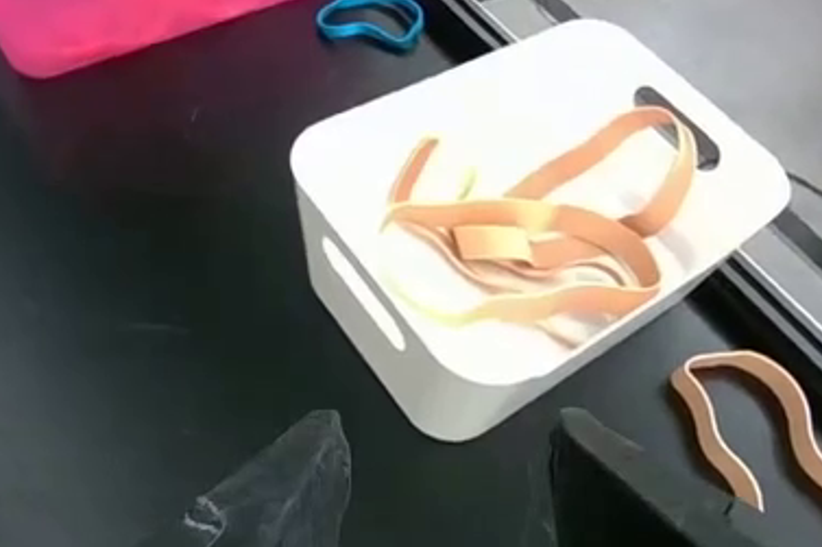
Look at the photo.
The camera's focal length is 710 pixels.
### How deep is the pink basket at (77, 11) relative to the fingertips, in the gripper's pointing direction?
Roughly 31.5 centimetres

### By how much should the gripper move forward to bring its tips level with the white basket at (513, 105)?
Roughly 27.6 centimetres

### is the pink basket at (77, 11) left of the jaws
Yes

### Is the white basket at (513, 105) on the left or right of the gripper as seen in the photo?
Right

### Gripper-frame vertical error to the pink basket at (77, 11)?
8.2 centimetres up

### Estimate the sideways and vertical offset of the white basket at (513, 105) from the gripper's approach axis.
5.1 centimetres right, 3.5 centimetres up

